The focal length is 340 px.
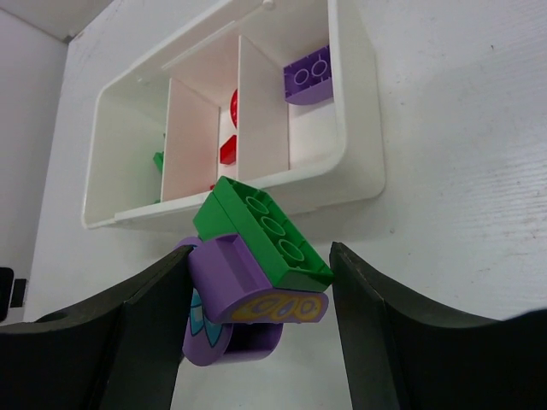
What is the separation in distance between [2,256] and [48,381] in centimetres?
75.1

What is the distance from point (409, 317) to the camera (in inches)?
2.71

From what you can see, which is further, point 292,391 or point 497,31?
point 292,391

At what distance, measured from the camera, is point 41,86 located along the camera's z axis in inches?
28.28

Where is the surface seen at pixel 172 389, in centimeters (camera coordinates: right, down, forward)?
(-3.5, 6.3, 11.5)

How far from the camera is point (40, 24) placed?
0.71m

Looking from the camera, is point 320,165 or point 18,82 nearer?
point 320,165

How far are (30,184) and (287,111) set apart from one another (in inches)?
25.44

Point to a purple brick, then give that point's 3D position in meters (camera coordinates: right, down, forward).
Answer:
[308, 76], at (0.025, -0.101, 0.259)

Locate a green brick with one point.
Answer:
(266, 229)

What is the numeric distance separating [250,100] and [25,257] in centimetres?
65.2

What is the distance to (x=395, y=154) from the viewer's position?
0.767 feet

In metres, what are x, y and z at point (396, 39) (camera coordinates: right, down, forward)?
(0.090, -0.125, 0.249)

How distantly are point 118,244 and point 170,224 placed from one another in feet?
0.61

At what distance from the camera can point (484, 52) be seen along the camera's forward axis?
21.1 cm

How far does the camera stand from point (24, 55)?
0.70 meters

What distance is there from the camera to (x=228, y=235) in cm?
13.5

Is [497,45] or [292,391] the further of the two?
[292,391]

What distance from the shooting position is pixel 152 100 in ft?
1.11
